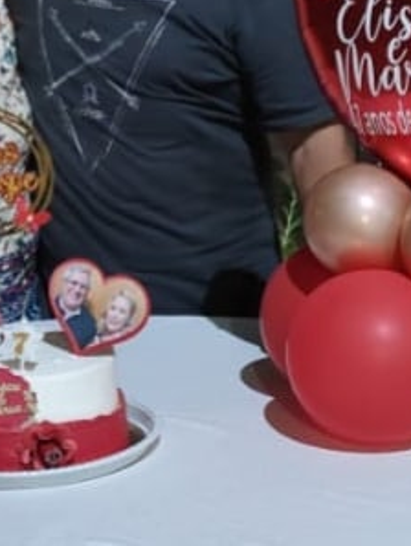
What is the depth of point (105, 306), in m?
1.94
